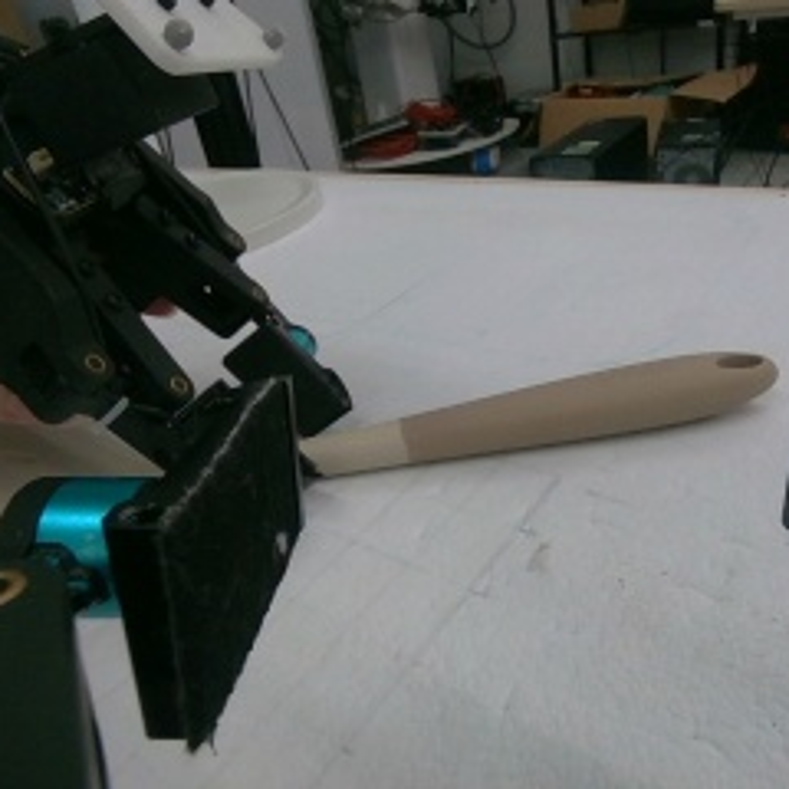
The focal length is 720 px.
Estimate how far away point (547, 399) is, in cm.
21.4
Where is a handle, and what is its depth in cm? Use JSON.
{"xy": [675, 389], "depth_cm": 21.1}
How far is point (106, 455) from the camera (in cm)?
22.2
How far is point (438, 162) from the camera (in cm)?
298.7
